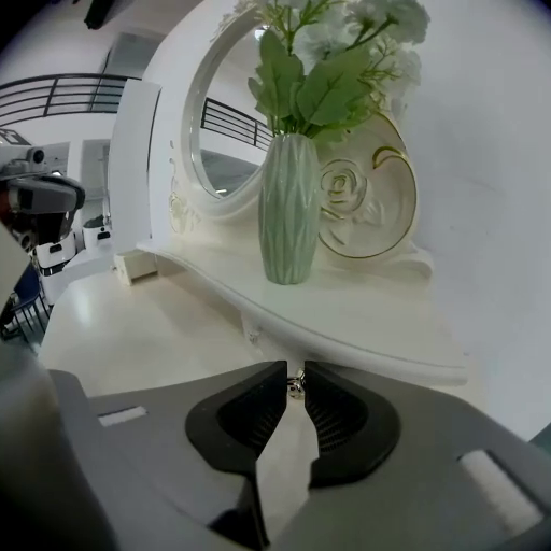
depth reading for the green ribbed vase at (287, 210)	10.9 centimeters.
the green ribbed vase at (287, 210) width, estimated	4.6 centimeters.
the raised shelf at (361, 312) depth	10.8 centimeters.
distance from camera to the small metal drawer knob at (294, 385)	9.8 centimeters.
